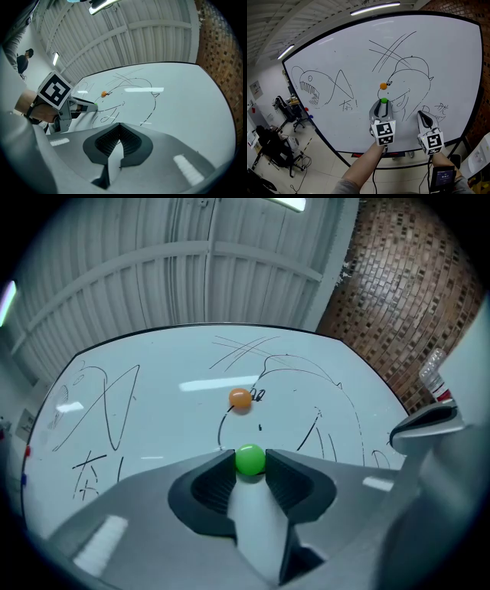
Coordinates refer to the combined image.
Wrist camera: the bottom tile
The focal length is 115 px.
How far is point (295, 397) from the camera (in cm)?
17.2
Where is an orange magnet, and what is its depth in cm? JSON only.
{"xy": [239, 399], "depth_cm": 14.2}
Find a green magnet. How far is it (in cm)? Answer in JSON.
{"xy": [250, 459], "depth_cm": 11.0}
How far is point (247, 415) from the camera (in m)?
0.140
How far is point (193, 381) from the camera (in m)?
0.162
